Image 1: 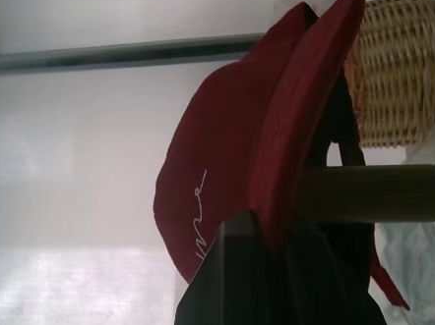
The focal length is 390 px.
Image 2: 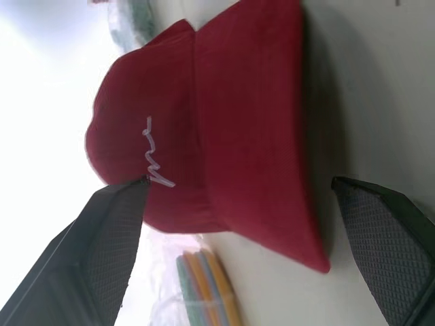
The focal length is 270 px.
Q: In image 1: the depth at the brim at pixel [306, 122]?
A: 3.3 inches.
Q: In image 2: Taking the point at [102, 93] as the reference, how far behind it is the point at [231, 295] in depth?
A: 8.0 inches.
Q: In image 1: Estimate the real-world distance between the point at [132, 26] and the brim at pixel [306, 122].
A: 33.4 inches.
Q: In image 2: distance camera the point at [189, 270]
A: 16.9 inches.
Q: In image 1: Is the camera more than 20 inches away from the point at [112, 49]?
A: Yep.
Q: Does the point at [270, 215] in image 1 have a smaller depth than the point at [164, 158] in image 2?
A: Yep.
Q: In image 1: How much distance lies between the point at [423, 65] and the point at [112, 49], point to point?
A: 24.9 inches.
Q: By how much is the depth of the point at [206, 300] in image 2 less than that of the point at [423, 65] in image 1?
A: 2.5 inches.
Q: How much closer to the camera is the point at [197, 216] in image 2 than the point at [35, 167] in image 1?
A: 25.8 inches.
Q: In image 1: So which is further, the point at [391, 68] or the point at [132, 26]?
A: The point at [132, 26].
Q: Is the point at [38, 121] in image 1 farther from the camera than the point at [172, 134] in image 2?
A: Yep.
